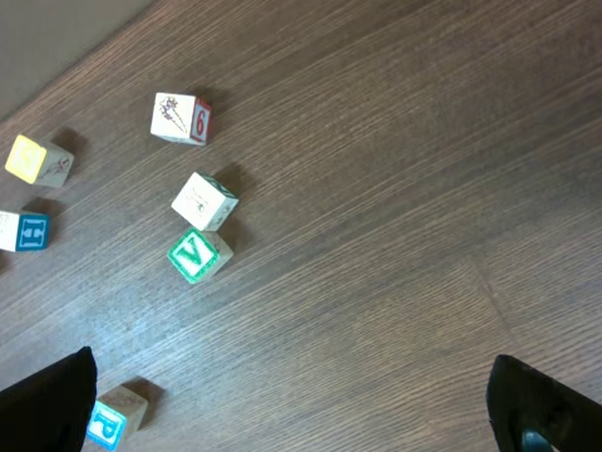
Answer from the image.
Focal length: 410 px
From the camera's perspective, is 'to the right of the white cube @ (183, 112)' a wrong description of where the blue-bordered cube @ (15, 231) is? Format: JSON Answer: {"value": "yes"}
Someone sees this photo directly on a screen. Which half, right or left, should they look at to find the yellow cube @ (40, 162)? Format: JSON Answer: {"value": "left"}
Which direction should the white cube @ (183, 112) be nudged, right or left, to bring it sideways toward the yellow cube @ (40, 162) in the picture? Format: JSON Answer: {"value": "left"}
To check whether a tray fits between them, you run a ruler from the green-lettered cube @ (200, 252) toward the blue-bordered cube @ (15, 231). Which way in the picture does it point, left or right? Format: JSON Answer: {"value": "left"}
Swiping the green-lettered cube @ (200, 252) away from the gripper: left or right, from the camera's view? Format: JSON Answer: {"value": "left"}
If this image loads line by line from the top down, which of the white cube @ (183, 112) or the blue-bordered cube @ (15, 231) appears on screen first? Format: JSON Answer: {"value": "the white cube"}
